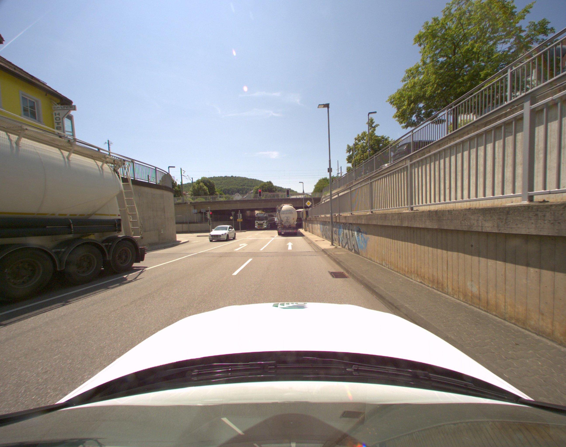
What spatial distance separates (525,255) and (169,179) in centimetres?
2210

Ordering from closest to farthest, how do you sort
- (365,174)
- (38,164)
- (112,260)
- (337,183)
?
(38,164)
(112,260)
(365,174)
(337,183)

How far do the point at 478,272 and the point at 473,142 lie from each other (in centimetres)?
198

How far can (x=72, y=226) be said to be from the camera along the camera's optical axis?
5.44 m

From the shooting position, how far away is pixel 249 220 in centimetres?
5856

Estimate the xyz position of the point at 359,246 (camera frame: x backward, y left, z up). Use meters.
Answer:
(-8.58, -2.94, -0.97)

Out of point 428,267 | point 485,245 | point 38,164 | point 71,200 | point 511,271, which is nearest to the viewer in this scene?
point 511,271

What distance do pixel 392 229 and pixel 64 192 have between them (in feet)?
27.6

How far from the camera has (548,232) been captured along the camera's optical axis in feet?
7.23

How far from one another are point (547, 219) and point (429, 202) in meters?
2.16

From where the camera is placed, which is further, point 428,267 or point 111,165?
point 111,165

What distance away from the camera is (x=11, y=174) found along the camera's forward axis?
4227 mm

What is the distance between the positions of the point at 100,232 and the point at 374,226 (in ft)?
27.3

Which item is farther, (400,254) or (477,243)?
(400,254)

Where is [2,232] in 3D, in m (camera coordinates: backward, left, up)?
(-4.14, 5.56, -0.20)

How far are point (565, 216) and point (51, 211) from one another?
29.2 feet

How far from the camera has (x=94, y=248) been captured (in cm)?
594

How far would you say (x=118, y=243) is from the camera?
6853 mm

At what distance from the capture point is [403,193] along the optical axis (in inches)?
208

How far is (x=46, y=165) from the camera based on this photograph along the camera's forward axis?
4889 mm

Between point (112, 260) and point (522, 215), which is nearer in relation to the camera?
point (522, 215)

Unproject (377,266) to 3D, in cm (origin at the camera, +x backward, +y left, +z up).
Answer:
(-647, -277, -132)

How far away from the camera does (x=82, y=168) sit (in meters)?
5.77
